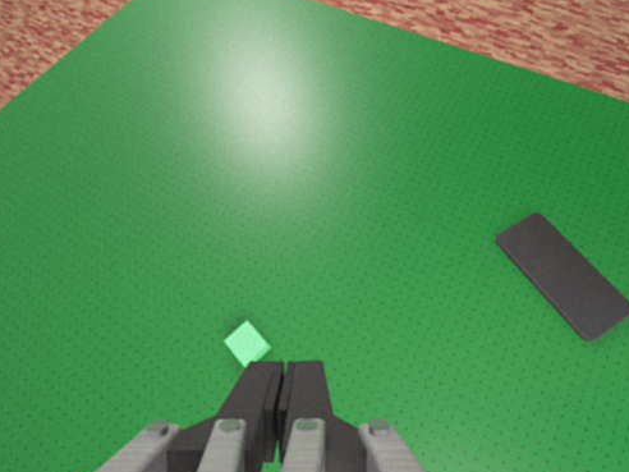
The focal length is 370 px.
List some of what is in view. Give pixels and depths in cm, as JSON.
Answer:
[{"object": "phone", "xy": [564, 276], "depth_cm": 40.5}, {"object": "block", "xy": [247, 344], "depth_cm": 38.6}]

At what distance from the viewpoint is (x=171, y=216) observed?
486 millimetres

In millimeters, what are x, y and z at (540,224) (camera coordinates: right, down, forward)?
(269, -14, 434)

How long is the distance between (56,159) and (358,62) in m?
0.482

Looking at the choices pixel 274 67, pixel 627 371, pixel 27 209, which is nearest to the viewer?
pixel 627 371

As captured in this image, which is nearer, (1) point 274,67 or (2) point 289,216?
(2) point 289,216

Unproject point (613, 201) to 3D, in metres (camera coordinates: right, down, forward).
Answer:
(0.367, -0.042, 0.448)

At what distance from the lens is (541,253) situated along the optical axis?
0.418m

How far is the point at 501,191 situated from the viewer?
18.32 inches

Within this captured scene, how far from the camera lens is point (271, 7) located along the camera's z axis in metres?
0.656

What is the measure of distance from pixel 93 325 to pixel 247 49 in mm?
480

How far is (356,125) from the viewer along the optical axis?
52.7 cm

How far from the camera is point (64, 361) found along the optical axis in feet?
1.362

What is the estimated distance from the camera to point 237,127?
54.3cm

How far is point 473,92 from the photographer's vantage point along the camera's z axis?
537 mm

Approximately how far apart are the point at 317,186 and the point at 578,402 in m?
0.369

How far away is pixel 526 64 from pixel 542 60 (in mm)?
87
